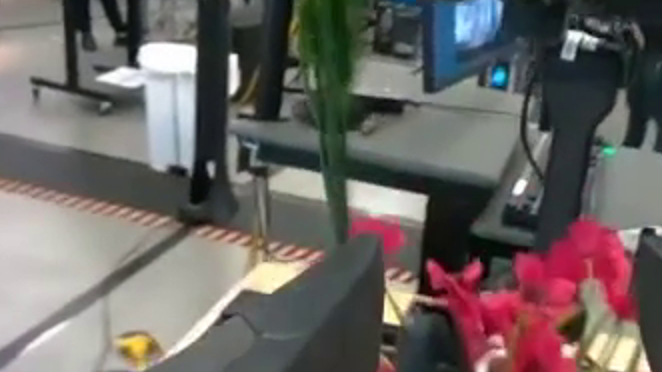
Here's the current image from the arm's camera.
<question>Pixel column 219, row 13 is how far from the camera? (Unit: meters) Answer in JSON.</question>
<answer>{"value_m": 2.96}</answer>
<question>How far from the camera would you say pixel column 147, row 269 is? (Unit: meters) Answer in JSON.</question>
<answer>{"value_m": 2.79}</answer>
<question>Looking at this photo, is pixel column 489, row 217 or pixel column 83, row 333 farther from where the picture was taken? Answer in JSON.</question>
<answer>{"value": "pixel column 83, row 333"}</answer>
